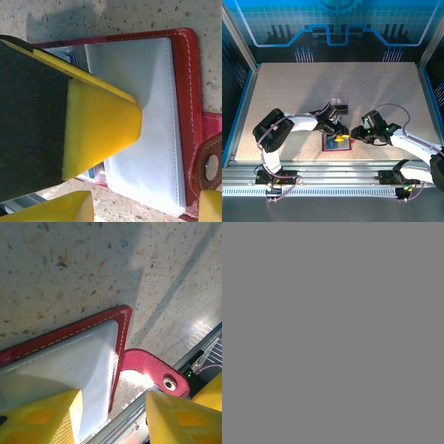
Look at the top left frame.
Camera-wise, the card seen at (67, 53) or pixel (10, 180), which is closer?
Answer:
pixel (10, 180)
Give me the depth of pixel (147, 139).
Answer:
159 millimeters
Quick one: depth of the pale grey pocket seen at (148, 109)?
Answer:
153 millimeters
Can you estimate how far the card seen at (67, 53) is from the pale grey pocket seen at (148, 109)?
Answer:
73 millimeters
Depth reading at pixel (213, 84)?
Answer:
132 millimeters
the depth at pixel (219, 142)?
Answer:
115 millimeters
